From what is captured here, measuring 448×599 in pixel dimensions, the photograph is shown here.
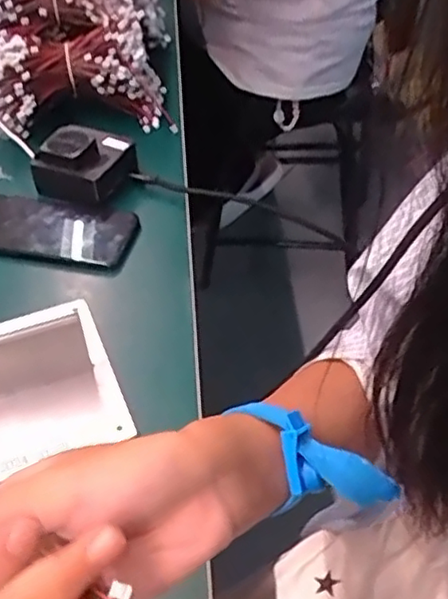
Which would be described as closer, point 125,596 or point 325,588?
point 125,596

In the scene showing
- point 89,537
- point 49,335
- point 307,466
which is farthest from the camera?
point 49,335

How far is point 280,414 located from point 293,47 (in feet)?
3.046

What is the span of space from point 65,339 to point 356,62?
937 millimetres

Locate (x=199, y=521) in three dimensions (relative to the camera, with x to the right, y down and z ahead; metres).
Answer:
(-0.009, 0.085, 0.234)

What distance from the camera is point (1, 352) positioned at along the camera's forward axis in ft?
1.300

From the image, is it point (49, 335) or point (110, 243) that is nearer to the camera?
point (49, 335)

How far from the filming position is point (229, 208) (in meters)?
1.408

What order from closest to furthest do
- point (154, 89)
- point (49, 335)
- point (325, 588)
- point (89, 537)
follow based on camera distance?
point (89, 537)
point (49, 335)
point (325, 588)
point (154, 89)

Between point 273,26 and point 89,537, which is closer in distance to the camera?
point 89,537

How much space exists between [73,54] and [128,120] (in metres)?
0.080

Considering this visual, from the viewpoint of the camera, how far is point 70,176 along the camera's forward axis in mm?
571

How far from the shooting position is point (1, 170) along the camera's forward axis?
621mm

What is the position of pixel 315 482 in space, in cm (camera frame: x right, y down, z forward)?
(4.2, 8.5, 29.0)

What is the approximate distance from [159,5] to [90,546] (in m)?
0.743

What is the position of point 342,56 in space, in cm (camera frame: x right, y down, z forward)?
(18.9, -39.2, 113.0)

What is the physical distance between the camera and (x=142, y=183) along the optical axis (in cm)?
59.9

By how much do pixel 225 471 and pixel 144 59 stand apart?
1.726 feet

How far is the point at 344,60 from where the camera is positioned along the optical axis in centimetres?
114.0

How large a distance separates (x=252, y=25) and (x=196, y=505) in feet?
3.199

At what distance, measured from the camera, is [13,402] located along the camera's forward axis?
0.426 meters

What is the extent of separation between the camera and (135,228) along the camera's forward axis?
0.556 meters

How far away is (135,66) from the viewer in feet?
2.168
